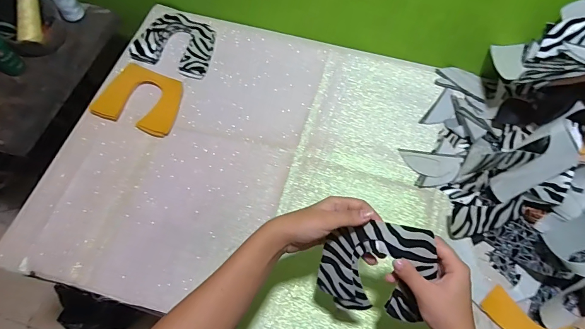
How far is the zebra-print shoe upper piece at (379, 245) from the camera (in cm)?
44.6
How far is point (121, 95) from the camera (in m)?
0.724
